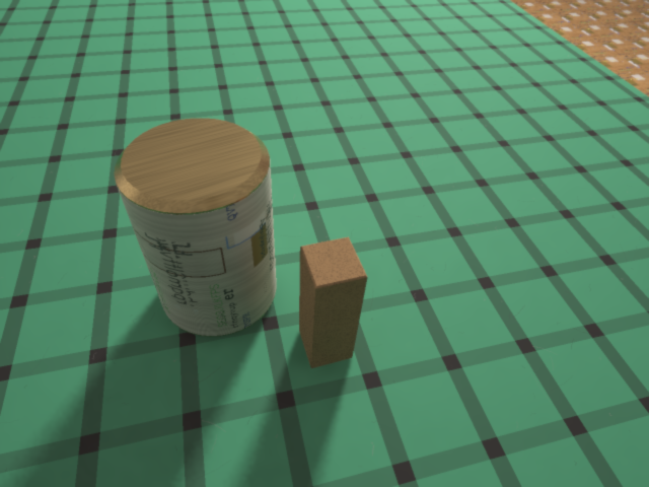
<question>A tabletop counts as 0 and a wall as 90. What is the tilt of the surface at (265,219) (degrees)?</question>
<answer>90</answer>
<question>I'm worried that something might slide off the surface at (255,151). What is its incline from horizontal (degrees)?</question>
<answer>1</answer>
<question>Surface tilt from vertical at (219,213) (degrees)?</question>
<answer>1</answer>
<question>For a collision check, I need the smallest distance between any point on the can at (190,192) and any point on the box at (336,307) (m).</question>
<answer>0.023</answer>
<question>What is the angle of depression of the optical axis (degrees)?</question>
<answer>47</answer>
